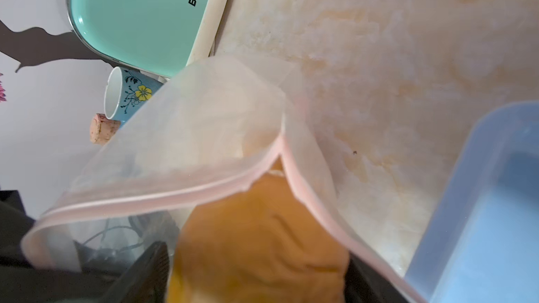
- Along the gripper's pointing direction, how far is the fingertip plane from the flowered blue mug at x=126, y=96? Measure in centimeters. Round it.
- 28 centimeters forward.
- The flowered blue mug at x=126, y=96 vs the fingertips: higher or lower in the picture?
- The flowered blue mug at x=126, y=96 is higher in the picture.
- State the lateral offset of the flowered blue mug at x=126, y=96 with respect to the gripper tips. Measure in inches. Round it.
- 8 inches left, more or less.
